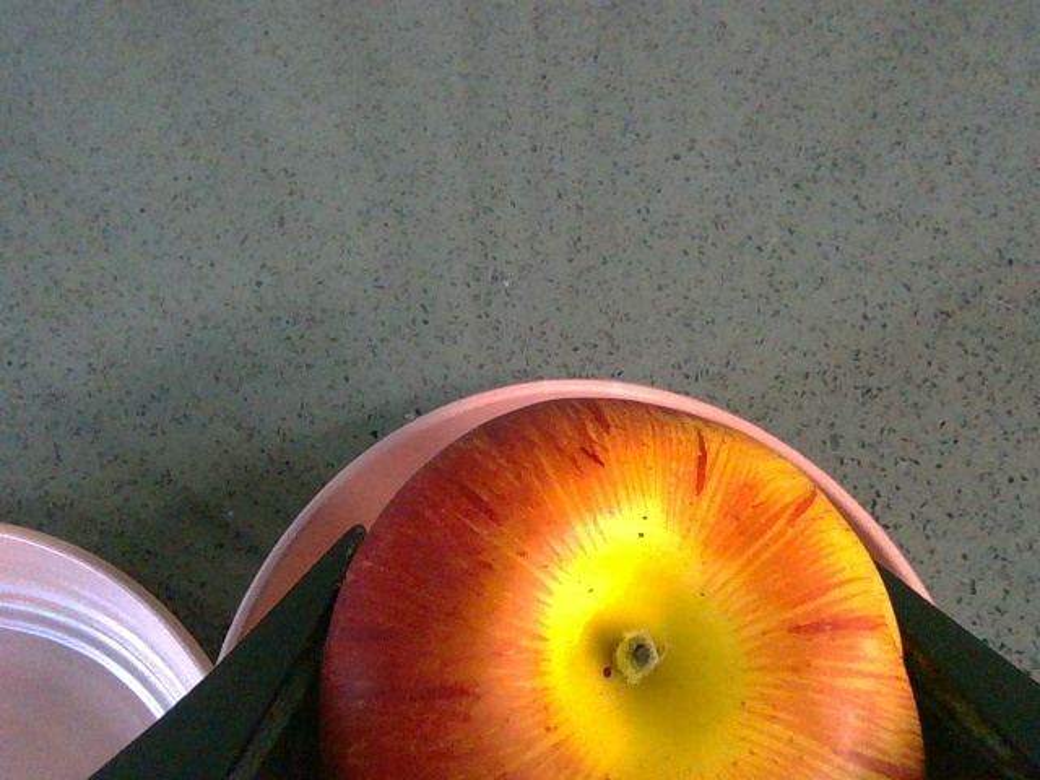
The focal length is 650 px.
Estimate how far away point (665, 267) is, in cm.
22.5
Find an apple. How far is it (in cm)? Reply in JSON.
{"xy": [608, 589], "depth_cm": 6.9}
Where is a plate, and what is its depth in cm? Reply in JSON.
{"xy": [95, 657], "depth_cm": 14.9}
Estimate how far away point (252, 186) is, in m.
0.24
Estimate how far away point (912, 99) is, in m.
0.26
